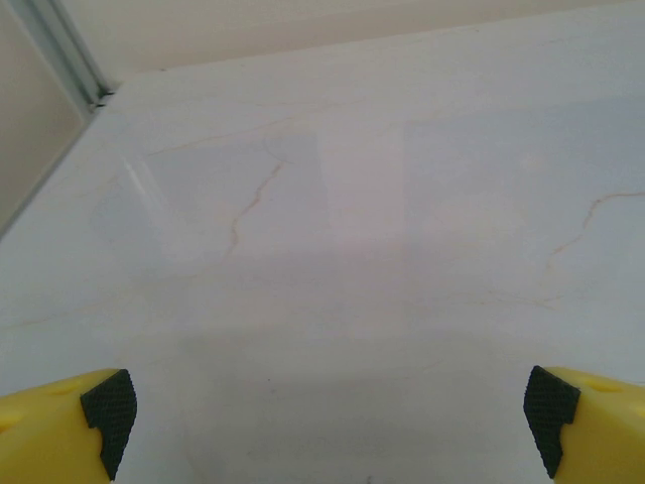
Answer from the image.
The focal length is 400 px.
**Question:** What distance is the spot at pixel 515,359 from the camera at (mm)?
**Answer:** 174 mm.

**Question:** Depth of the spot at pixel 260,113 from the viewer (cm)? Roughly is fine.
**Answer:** 36 cm.

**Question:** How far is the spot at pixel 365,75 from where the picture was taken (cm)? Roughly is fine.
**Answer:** 38 cm.

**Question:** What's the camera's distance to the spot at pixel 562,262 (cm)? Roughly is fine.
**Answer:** 20 cm.

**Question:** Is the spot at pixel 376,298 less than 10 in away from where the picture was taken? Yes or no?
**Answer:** Yes.

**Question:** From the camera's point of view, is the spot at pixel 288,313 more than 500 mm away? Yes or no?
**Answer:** No.

